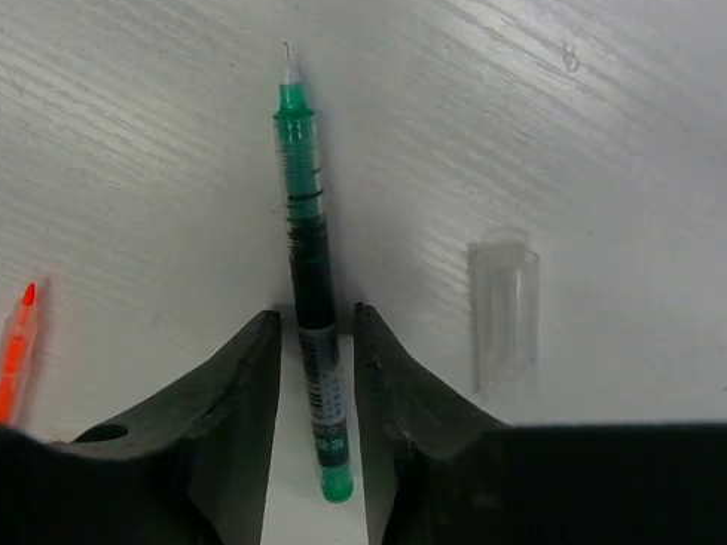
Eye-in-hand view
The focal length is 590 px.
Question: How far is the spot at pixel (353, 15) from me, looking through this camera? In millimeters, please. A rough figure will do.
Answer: 118

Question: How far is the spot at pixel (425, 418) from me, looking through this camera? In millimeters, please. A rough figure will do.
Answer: 81

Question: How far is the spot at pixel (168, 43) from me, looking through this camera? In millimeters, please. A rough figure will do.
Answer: 118

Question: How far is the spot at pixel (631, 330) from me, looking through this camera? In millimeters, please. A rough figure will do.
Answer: 157

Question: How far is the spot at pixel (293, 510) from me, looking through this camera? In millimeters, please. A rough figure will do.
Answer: 182

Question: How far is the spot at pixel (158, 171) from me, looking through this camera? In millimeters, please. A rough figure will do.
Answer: 131

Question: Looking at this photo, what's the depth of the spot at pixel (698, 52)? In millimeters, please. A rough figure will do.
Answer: 125

